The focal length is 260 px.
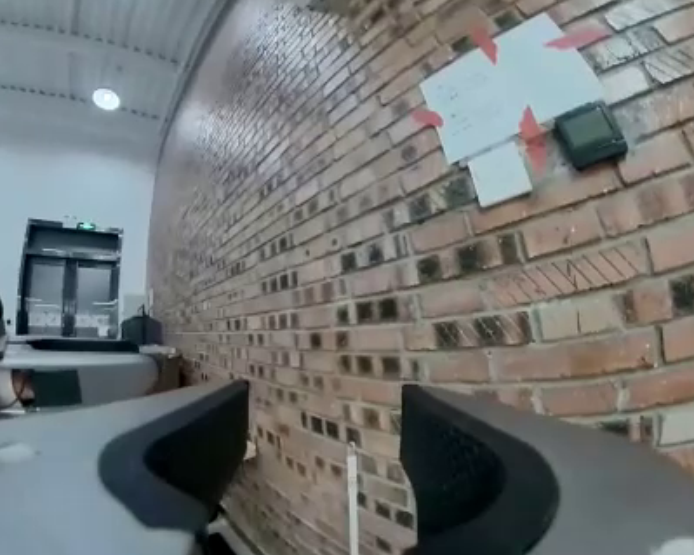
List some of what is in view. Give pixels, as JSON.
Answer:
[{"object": "handle", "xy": [353, 548]}]

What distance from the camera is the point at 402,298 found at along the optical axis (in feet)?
1.686

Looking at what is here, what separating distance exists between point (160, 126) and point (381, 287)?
21.412 ft

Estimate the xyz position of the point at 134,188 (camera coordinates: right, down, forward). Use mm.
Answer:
(-4159, -1703, 4068)

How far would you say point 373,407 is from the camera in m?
0.553

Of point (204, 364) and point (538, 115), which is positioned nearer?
point (538, 115)

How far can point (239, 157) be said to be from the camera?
1.117 meters

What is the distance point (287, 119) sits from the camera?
82.5 centimetres

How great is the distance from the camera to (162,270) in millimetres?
2621

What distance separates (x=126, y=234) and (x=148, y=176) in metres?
1.296

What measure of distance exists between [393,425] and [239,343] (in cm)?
74.9

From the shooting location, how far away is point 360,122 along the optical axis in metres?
0.589

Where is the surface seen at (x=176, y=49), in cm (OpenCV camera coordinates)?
(-271.6, -368.5, 286.3)

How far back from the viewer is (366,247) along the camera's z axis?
0.578 m

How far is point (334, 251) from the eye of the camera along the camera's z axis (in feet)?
2.122

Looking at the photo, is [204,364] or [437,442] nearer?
[437,442]

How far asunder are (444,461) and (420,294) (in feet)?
1.421

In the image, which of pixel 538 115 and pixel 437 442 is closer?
pixel 437 442
